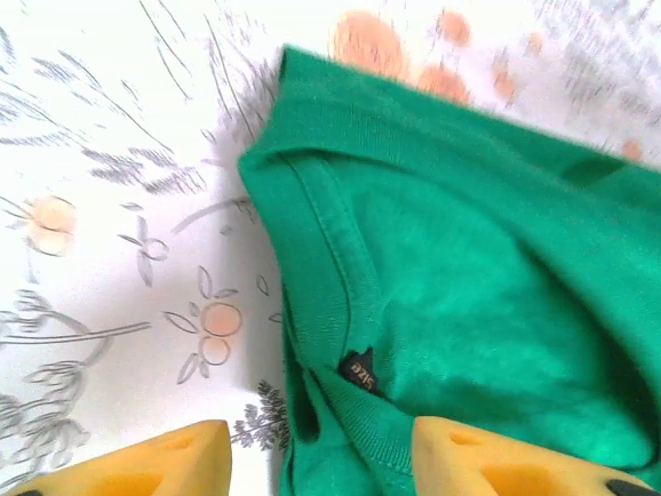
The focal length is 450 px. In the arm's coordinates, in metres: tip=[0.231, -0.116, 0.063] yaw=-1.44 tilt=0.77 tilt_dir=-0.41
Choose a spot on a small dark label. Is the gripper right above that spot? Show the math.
Small dark label: pixel (358, 368)
Where the gripper would land: (245, 412)
Offset right in the image ≈ 0.028 m
Offset up in the image ≈ 0.013 m
Image right, in the arm's axes = (cos(yaw), sin(yaw)) = (cos(-1.44), sin(-1.44)) = (0.130, -0.991)
Image up, in the arm's axes = (-sin(yaw), cos(yaw)) = (0.991, 0.130)
Move = offset right × image right + offset up × image up = 0.028 × (0.130, -0.991) + 0.013 × (0.991, 0.130) = (0.017, -0.026) m
Target = tip + move = (0.231, -0.116) + (0.017, -0.026) = (0.248, -0.142) m
Length of the move = √(0.017² + (-0.026)²) = 0.031 m
Lined up (within 0.02 m)? 0.031 ≥ 0.02, so no
